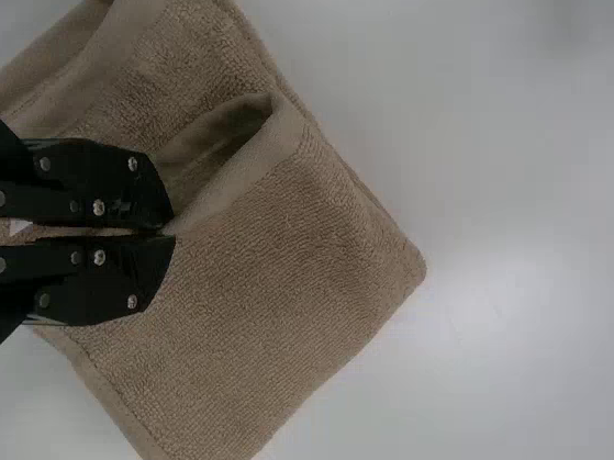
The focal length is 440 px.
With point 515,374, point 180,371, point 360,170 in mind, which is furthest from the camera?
point 515,374

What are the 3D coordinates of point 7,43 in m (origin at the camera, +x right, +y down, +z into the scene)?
(-0.152, -0.095, 0.222)

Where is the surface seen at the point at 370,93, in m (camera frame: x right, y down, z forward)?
(0.040, -0.085, 0.268)

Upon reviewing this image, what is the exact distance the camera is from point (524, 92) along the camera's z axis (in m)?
0.306

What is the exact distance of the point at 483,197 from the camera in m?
0.310

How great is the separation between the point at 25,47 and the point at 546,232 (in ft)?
1.197

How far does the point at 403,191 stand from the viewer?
0.287 m

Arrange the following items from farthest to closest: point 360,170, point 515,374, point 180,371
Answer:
1. point 515,374
2. point 360,170
3. point 180,371

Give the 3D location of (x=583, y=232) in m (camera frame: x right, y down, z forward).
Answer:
(0.228, 0.002, 0.347)

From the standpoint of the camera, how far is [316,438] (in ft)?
0.973

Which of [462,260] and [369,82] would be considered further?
[462,260]

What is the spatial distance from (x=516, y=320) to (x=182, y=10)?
318mm

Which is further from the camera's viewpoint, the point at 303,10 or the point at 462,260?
the point at 462,260

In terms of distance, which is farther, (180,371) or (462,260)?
(462,260)

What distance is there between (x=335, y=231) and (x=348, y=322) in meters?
0.058

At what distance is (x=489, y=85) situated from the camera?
295 millimetres

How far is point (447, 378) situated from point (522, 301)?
0.283 feet

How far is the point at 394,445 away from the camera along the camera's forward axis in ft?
1.048

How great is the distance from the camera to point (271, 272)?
0.240 meters

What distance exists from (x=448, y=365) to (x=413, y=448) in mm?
70

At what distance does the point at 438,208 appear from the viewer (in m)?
0.299

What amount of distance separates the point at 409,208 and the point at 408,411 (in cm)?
15.3

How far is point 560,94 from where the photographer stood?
1.037ft
